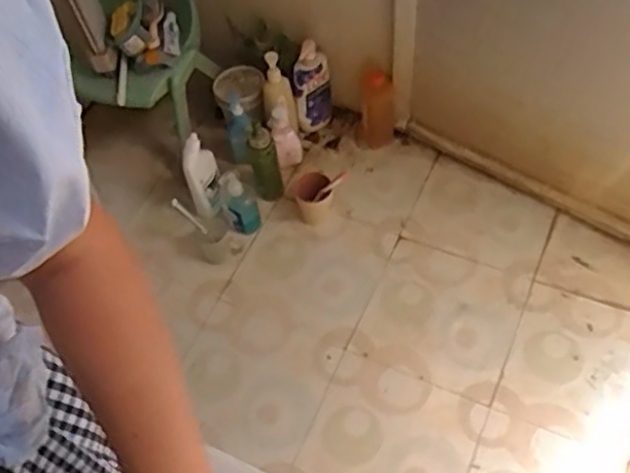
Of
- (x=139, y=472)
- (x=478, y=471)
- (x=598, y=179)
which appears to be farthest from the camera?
(x=598, y=179)

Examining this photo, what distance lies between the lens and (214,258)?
4.792 feet

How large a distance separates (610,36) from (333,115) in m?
0.703

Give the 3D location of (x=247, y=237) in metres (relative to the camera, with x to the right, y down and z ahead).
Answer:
(-0.149, 0.002, 1.481)

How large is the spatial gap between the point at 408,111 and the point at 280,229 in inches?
15.80

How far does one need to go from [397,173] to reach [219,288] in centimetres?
48.1

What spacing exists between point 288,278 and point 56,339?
1051 mm

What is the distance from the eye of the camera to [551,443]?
120.7 centimetres

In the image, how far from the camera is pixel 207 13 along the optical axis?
162.4 centimetres

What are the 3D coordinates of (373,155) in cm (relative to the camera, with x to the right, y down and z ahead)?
(13.7, -19.2, 158.8)

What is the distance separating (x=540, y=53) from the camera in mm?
1204

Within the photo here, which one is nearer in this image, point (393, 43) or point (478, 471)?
point (478, 471)

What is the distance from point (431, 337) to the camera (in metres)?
1.329

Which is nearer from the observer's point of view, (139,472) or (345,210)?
(139,472)

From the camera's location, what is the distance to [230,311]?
1.419 m

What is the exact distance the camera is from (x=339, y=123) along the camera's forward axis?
1649 mm

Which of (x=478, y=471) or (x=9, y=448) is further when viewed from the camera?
(x=478, y=471)

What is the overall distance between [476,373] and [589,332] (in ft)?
0.785

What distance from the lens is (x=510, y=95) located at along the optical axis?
130.2 centimetres

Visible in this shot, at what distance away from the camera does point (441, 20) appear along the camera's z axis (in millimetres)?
1273

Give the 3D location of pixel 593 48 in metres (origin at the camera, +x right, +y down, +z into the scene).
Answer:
(0.471, -0.317, 1.136)

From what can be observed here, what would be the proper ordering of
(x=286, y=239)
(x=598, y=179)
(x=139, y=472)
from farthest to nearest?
(x=286, y=239), (x=598, y=179), (x=139, y=472)

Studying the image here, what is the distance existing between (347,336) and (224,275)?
302mm
